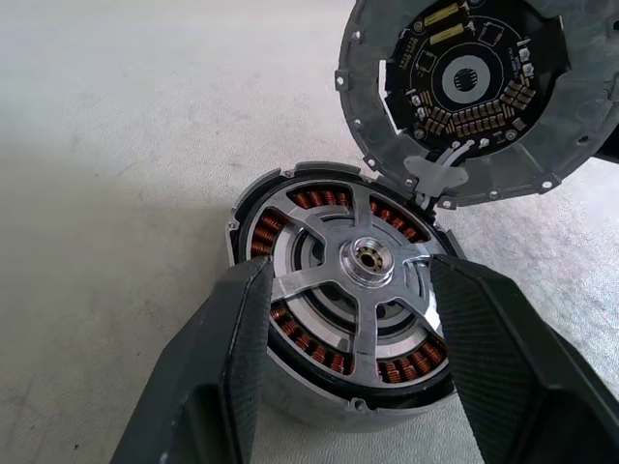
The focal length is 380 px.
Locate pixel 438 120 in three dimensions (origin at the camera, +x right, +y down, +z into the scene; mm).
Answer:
(47, -41, 139)

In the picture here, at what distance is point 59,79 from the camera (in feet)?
0.610

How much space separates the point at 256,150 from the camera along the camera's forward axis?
19.4 cm

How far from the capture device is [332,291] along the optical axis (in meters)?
0.126

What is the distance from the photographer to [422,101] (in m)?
0.139

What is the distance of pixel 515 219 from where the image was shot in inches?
8.62

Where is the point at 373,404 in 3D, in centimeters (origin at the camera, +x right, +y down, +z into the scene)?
(1.7, 4.7, 10.4)

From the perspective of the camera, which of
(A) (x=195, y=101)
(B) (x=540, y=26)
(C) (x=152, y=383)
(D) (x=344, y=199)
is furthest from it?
(A) (x=195, y=101)

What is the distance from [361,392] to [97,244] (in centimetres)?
10.4

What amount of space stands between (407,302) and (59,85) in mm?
190

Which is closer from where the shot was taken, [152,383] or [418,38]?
[152,383]

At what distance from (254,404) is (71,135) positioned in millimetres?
147

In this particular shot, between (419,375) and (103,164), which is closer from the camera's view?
(419,375)

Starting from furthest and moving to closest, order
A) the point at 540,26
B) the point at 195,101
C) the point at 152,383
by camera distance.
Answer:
the point at 195,101 > the point at 540,26 > the point at 152,383

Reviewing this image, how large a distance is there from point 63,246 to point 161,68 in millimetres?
127

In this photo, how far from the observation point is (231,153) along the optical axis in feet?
0.616

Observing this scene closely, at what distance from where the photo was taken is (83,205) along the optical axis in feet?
0.475

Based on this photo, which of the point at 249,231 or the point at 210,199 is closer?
the point at 249,231

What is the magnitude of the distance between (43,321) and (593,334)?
0.226 m

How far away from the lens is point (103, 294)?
0.416 ft

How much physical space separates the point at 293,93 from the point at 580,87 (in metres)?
0.161

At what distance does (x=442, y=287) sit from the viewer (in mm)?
103

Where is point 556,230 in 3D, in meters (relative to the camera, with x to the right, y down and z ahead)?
(0.147, -0.001, 0.224)
